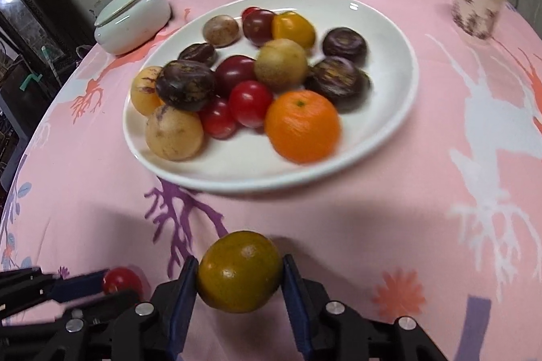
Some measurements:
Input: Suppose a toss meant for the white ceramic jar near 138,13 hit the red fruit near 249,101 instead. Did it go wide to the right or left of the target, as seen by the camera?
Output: right
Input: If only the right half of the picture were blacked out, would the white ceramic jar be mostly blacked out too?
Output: no
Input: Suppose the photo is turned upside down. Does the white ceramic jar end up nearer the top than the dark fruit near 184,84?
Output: no
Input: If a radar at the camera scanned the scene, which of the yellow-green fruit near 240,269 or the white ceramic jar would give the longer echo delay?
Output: the white ceramic jar
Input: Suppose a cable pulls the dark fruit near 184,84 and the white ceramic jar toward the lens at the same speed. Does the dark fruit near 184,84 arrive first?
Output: yes
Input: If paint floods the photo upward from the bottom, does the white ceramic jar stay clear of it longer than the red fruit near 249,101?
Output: yes
